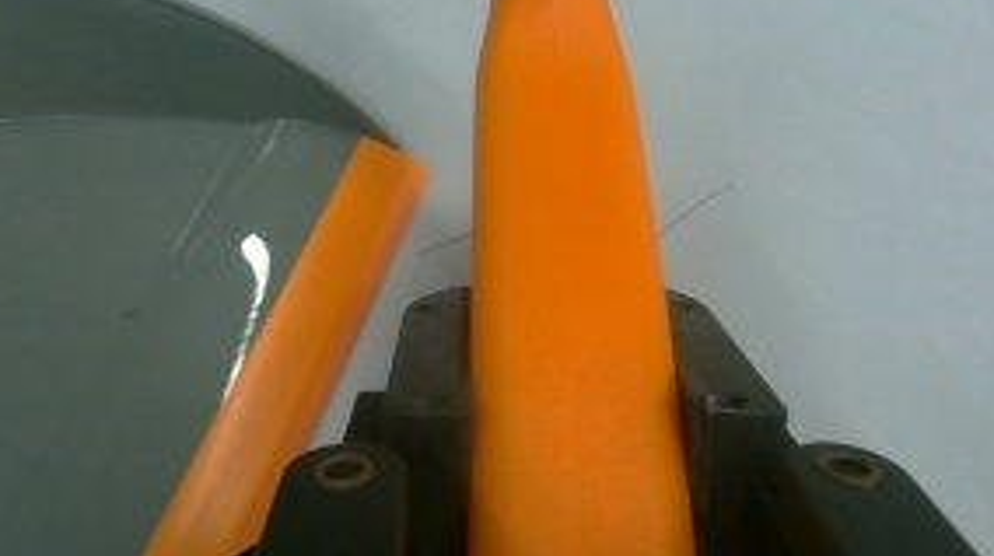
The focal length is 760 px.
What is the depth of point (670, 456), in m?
0.079
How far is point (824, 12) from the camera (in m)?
0.207
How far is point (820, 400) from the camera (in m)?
0.154
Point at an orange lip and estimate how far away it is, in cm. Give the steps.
Location: (285, 361)
Edge pixels: (247, 358), (328, 399)
Size in the image = √((328 - 247)² + (399 - 358)²) = 91 px
True size ≈ 1.8 cm
Distance = focal length × true size / size in the image = 760 × 1.8 / 91 = 15.0 cm
